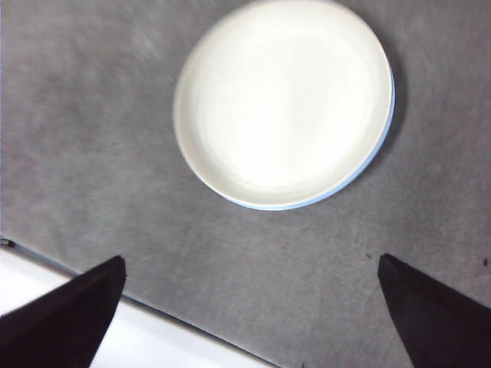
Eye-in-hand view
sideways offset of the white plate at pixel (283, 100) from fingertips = 3.1 centimetres to the right
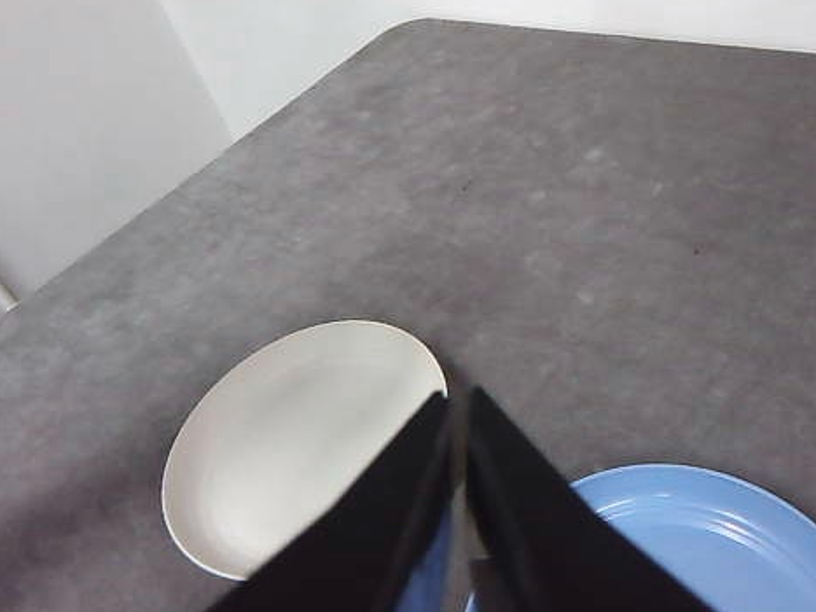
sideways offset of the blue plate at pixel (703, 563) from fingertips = 12.9 centimetres to the right
